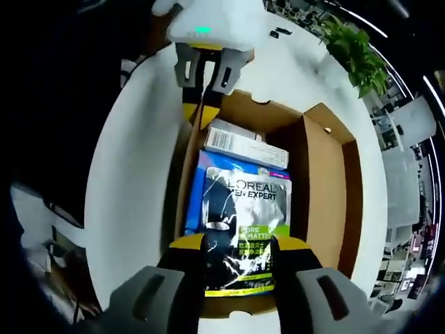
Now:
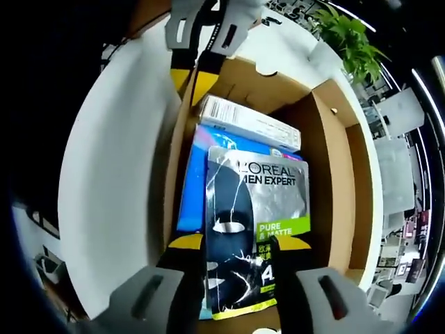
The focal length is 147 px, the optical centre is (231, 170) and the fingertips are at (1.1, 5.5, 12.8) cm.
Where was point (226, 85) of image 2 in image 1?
[228, 111]
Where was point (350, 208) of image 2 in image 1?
[337, 219]
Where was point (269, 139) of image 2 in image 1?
[258, 161]
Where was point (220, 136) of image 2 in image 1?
[218, 159]
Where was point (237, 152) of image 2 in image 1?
[229, 171]
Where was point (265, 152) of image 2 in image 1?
[254, 171]
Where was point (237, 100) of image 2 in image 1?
[239, 122]
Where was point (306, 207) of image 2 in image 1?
[286, 217]
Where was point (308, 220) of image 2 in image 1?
[287, 228]
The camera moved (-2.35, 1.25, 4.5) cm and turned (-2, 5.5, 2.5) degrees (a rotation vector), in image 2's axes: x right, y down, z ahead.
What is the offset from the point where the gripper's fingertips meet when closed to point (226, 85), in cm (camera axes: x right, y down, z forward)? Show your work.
Match in image 1: (228, 111)
Lens distortion: too large to triangulate
Depth ≈ 17.4 cm
Right of the camera ≈ -0.8 cm
Down from the camera ≈ -11.5 cm
Offset = (right, down, depth) − fingertips = (-0.8, -11.5, 17.4) − (1.1, 5.5, 12.8) = (-1.9, -17.0, 4.6) cm
Between the fingers? no
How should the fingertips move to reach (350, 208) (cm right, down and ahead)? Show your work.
Match in image 1: (337, 219)
Lens distortion: too large to triangulate
Depth ≈ 17.4 cm
Right of the camera ≈ 19.1 cm
Down from the camera ≈ 6.1 cm
Offset = (right, down, depth) − fingertips = (19.1, 6.1, 17.4) − (1.1, 5.5, 12.8) = (18.0, 0.6, 4.6) cm
Between the fingers? no
